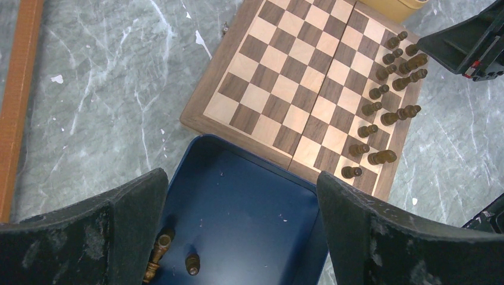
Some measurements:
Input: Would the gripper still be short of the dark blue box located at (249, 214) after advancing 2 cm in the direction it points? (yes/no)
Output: yes
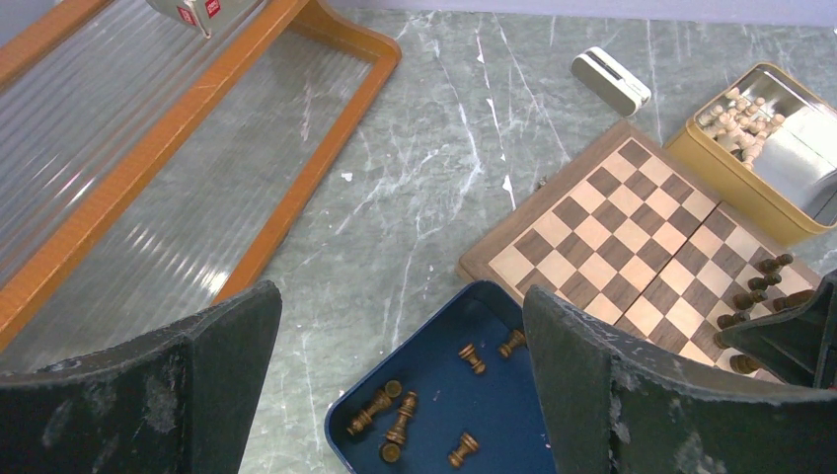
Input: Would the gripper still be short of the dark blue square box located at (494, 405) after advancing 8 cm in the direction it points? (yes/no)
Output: no
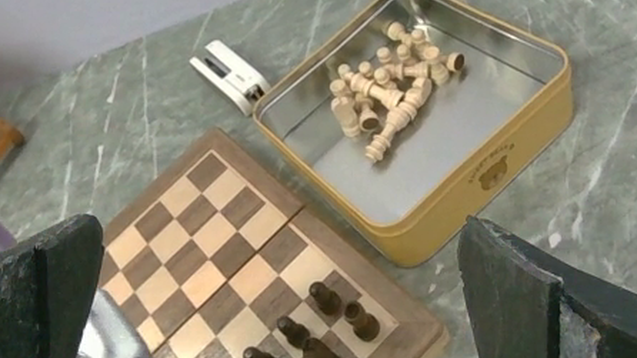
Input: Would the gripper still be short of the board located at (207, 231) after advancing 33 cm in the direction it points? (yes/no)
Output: no
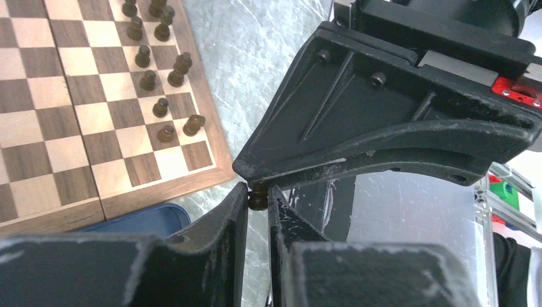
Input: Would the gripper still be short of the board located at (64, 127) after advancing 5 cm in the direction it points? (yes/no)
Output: yes
